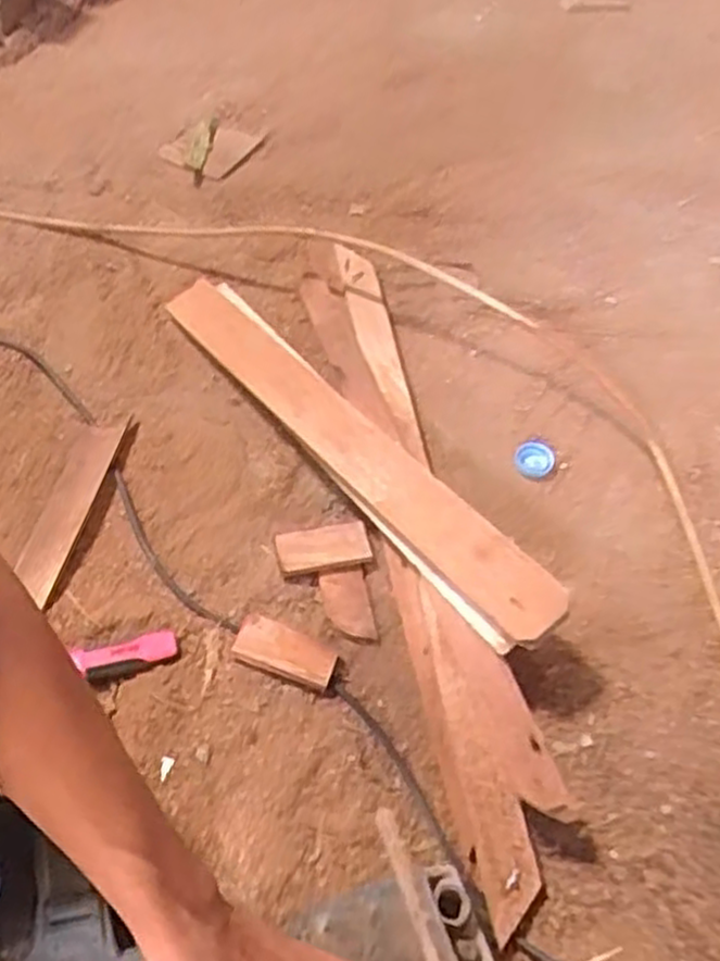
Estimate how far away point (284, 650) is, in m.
0.624
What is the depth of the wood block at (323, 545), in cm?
68.5
